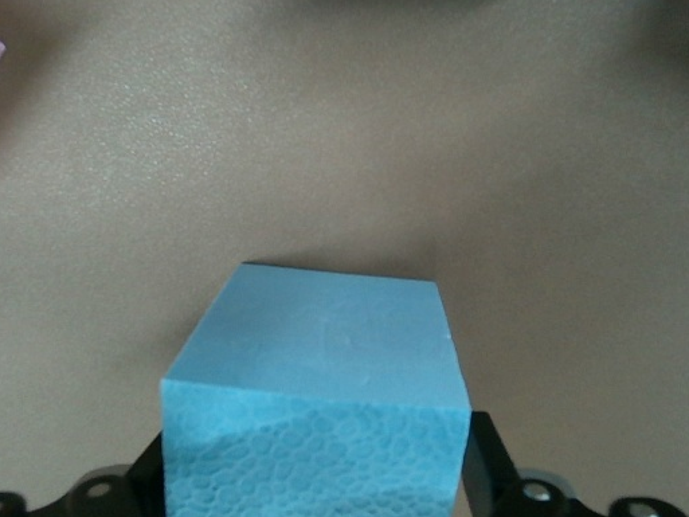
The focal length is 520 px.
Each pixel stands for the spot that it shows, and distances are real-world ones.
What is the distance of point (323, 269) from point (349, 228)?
0.015m

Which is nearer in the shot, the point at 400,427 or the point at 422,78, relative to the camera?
the point at 400,427

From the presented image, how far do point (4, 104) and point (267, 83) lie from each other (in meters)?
0.072

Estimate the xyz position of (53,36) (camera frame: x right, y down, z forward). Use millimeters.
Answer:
(-75, -57, 136)

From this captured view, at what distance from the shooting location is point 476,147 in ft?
0.463

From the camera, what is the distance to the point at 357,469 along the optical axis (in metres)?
0.102

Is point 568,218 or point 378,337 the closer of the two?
point 378,337

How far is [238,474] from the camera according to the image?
0.341 feet

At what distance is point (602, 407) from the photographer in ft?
0.549

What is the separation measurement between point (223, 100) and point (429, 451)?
0.101 metres

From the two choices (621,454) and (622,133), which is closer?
(622,133)

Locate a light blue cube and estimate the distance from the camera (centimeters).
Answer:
(313, 379), 10.2 centimeters

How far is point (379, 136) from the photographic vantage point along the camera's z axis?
0.141m

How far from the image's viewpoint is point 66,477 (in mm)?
185

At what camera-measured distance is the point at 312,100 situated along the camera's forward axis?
13.9 cm

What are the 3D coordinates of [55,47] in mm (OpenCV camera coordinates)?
(-75, -55, 137)

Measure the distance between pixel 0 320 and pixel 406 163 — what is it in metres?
0.134

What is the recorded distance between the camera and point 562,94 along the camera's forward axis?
0.135m
